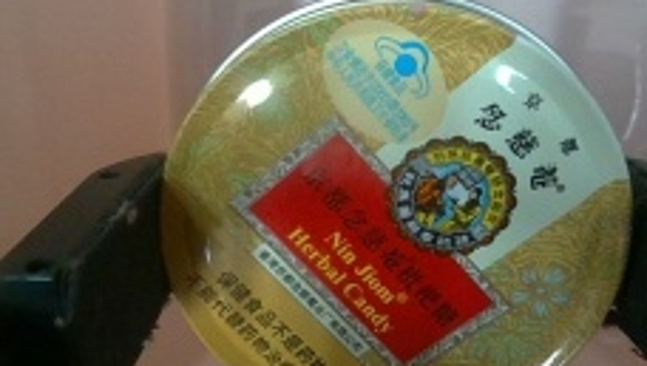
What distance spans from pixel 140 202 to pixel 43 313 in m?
0.022

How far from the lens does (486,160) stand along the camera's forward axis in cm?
8.1

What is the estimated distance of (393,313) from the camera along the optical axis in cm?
8.8

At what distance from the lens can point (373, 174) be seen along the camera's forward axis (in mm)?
82

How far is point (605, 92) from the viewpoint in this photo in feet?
0.474

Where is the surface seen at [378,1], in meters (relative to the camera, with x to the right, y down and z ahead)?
(0.007, -0.023, 0.077)

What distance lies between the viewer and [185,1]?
0.148 m

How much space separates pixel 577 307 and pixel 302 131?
0.045 metres

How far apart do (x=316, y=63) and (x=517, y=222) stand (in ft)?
0.112

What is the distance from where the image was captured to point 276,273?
0.088m

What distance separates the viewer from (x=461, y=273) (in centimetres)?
8.5

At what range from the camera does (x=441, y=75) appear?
0.257ft

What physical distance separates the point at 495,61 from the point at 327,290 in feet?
0.126

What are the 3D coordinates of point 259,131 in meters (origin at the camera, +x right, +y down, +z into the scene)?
(-0.009, -0.007, 0.082)

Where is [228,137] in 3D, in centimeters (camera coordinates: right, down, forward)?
(-1.3, -0.6, 8.3)

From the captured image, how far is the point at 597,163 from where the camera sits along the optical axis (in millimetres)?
81

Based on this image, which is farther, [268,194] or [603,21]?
[603,21]

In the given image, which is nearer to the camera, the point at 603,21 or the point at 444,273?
the point at 444,273

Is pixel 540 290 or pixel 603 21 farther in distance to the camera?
pixel 603 21
